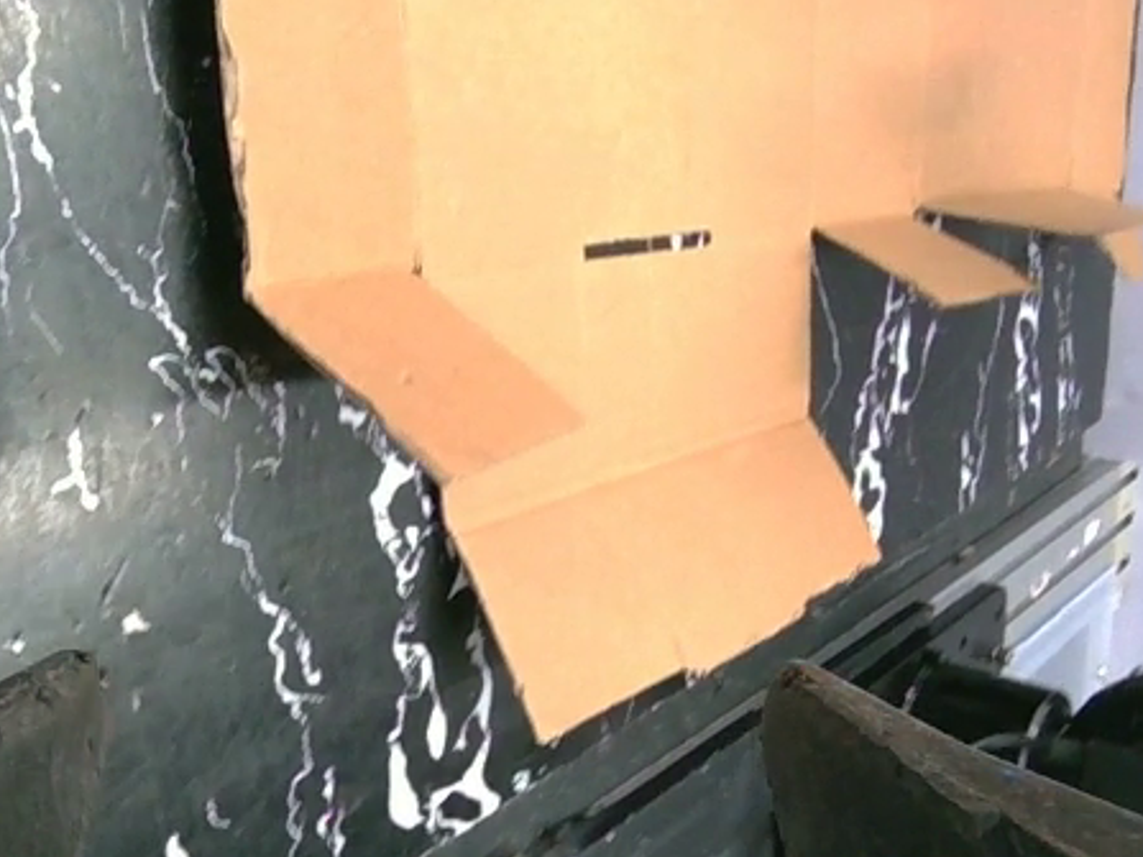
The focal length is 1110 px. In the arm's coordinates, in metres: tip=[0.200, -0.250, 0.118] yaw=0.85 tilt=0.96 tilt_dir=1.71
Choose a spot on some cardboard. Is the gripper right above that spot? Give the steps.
Cardboard: pixel (561, 118)
Going straight down, the gripper lands at: (80, 561)
Offset right in the image ≈ 0.136 m
Offset up in the image ≈ 0.100 m
Image right, in the arm's axes = (cos(yaw), sin(yaw)) = (cos(0.85), sin(0.85)) = (0.660, 0.751)
Image up, in the arm's axes = (-sin(yaw), cos(yaw)) = (-0.751, 0.660)
Move = offset right × image right + offset up × image up = 0.136 × (0.660, 0.751) + 0.100 × (-0.751, 0.660) = (0.015, 0.168) m
New position = tip + move = (0.200, -0.250) + (0.015, 0.168) = (0.215, -0.082) m
Length of the move = √(0.015² + 0.168²) = 0.169 m
Lined up (within 0.02 m)? 0.169 ≥ 0.02, so no
